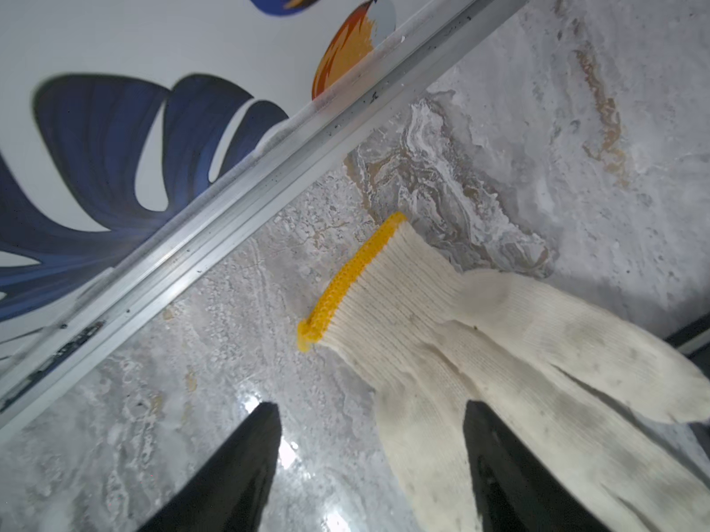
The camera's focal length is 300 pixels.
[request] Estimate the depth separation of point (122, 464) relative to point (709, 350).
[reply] 48 mm
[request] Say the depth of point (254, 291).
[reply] 159 mm
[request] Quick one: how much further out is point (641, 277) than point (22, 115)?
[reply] 31 mm
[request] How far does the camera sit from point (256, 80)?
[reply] 159 mm
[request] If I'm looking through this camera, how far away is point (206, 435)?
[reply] 161 mm
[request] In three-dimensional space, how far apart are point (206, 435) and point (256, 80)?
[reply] 175 mm
